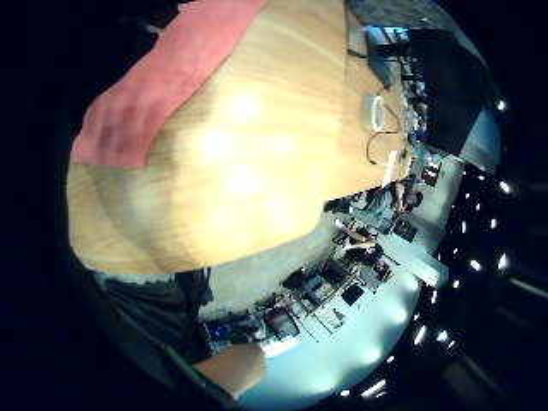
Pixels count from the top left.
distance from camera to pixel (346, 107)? I'd say 24.1cm.
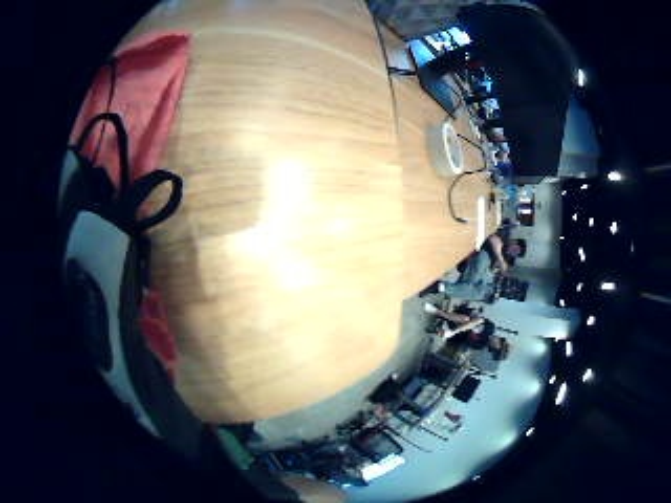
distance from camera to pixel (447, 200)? I'd say 31.3cm.
